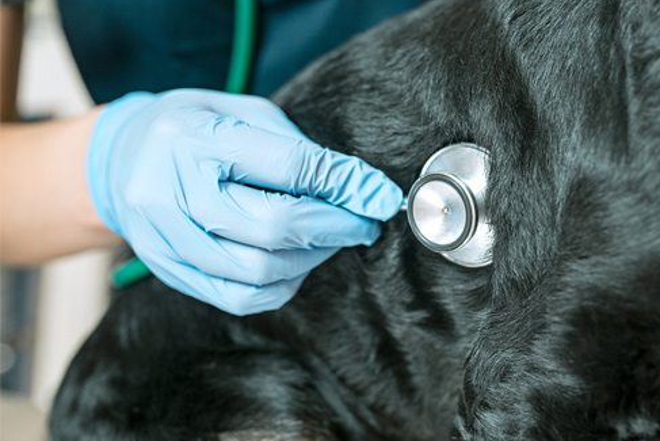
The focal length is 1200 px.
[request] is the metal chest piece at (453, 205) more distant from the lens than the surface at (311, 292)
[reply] no
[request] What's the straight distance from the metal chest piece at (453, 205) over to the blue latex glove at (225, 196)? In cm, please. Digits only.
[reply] 10.3
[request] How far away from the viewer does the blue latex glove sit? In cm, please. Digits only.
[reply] 49.6
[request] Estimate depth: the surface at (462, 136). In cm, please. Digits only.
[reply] 47.3
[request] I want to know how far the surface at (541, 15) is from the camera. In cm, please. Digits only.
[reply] 44.3
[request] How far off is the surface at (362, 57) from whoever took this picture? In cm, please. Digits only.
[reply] 52.4
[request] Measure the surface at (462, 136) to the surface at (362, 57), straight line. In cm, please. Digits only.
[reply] 7.7
